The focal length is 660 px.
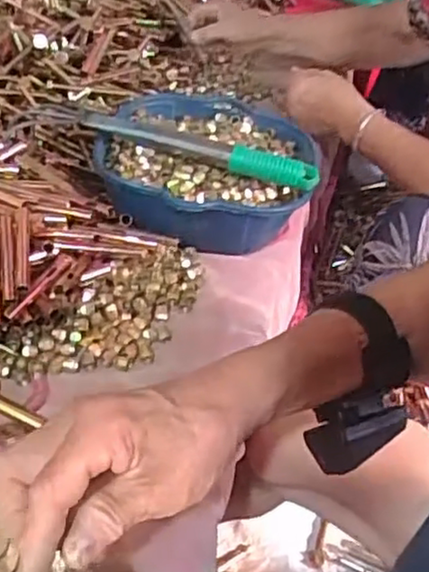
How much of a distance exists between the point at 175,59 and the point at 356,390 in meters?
0.78

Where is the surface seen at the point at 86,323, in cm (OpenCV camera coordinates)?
(-11.4, 3.3, 58.1)

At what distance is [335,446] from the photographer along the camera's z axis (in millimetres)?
427

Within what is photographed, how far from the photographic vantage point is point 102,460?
315 millimetres

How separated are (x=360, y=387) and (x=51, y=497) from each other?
20.5cm

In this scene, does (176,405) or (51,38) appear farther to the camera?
(51,38)

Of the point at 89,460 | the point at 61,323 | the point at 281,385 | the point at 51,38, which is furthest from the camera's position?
the point at 51,38

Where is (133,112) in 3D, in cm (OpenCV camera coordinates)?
(-9.1, -19.3, 74.4)

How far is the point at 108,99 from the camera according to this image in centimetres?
86.9

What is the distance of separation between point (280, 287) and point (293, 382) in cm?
31.2

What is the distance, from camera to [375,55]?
1101 mm

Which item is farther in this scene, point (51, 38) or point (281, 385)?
point (51, 38)

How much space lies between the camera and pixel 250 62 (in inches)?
43.32

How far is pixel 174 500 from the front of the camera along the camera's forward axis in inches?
12.89

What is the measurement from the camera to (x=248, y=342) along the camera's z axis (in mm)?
600

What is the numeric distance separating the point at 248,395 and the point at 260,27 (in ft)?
2.55

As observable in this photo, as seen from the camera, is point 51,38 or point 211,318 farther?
point 51,38

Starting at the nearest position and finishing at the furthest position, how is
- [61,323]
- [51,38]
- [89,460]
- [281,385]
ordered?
[89,460] < [281,385] < [61,323] < [51,38]

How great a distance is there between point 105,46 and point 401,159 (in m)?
0.42

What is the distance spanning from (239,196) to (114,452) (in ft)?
1.32

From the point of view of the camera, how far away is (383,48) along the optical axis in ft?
3.60

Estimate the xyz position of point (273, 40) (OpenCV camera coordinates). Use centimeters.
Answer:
(8.5, -36.5, 102.0)

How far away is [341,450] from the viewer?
1.409 feet
